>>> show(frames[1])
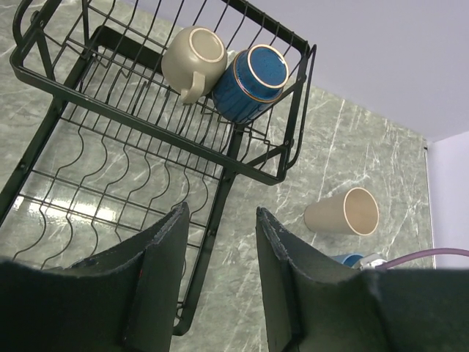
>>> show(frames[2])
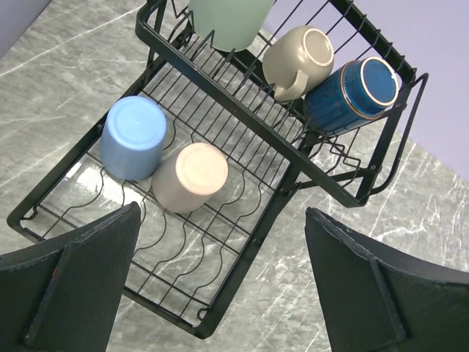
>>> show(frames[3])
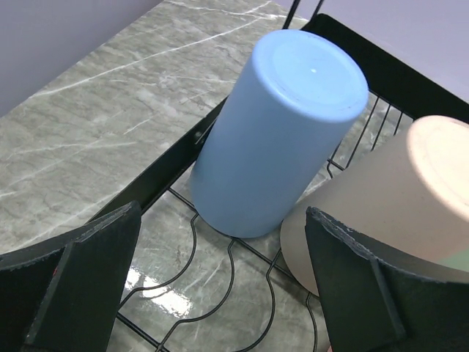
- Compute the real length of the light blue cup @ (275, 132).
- approximately 0.142 m
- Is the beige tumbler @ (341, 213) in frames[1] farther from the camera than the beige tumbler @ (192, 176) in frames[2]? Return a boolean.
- true
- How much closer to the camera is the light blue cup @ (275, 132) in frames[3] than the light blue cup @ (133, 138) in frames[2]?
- 0.165 m
